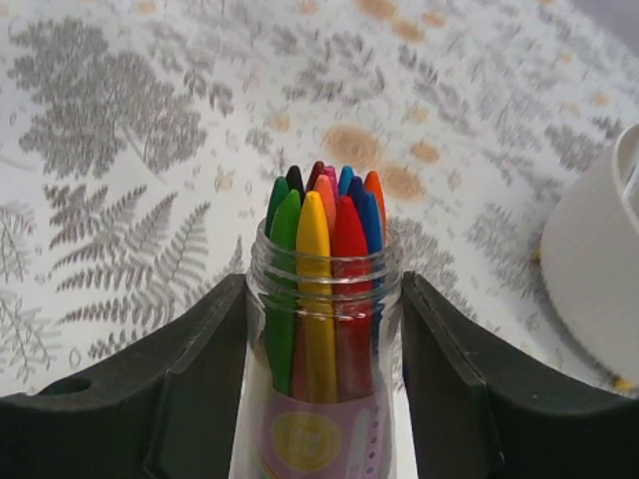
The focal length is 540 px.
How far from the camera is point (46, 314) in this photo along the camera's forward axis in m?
0.262

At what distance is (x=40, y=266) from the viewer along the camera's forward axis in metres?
0.274

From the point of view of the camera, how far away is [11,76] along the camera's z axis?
33.7 cm

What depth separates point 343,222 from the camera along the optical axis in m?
0.124

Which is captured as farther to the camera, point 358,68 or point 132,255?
point 358,68

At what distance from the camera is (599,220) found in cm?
27.2

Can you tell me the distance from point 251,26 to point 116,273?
235mm

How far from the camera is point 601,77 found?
49.5cm

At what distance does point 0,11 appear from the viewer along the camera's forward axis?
366mm

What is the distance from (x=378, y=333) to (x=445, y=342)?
0.116 ft

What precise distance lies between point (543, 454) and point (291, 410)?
87mm

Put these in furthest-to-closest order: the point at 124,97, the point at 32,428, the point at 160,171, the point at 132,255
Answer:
the point at 124,97 → the point at 160,171 → the point at 132,255 → the point at 32,428

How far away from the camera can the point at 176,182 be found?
1.054 ft

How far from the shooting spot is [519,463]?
56 mm

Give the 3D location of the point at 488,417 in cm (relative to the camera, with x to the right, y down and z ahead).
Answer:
(2.1, 2.2, 6.7)

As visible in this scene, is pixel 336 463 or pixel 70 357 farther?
pixel 70 357

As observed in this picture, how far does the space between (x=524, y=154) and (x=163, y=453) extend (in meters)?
0.389

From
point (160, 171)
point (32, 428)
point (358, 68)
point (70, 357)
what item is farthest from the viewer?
point (358, 68)

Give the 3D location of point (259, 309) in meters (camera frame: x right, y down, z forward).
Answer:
(-0.014, 0.017, 0.131)

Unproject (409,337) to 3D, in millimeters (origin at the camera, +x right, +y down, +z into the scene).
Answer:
(22, 23, 130)

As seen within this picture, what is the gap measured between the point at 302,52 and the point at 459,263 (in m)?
0.204

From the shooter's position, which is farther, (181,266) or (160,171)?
(160,171)

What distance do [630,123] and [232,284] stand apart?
45.9cm
